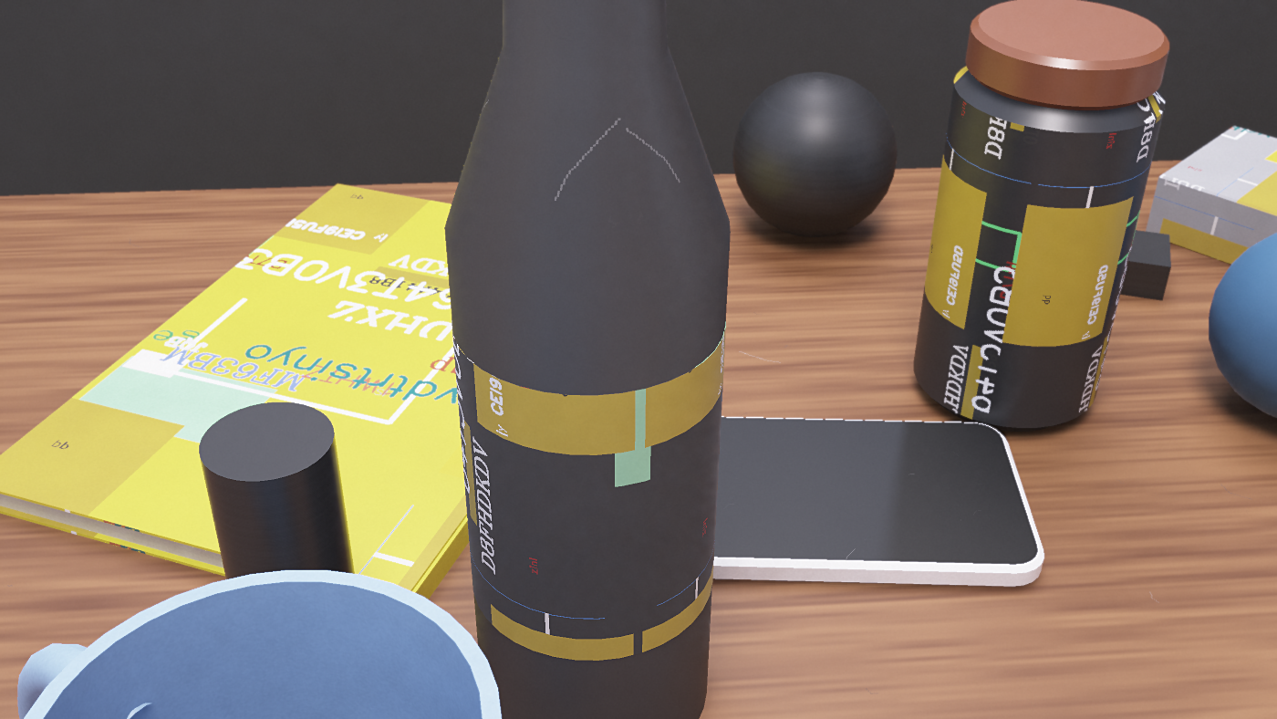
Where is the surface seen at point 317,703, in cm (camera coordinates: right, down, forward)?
(-6.1, 6.6, 25.7)

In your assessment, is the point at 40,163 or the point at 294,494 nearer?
the point at 294,494

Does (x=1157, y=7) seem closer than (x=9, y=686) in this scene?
No

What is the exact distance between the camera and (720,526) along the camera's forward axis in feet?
1.319

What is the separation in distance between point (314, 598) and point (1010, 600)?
0.728ft

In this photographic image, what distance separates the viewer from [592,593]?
0.302m

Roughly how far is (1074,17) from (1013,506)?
15.0cm

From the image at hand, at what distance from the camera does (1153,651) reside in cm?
37.2

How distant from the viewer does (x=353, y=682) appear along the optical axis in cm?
25.3

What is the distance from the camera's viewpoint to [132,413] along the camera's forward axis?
445 millimetres

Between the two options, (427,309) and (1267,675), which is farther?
(427,309)

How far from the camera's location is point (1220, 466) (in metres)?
0.441

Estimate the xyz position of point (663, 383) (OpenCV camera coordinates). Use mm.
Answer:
(5, 5, 276)

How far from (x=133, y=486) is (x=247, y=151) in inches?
21.12

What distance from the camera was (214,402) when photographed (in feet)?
1.478

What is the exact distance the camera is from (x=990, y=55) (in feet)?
1.301

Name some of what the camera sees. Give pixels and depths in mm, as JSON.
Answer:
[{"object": "jar", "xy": [1037, 209], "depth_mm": 405}]

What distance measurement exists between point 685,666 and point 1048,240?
17.7 centimetres
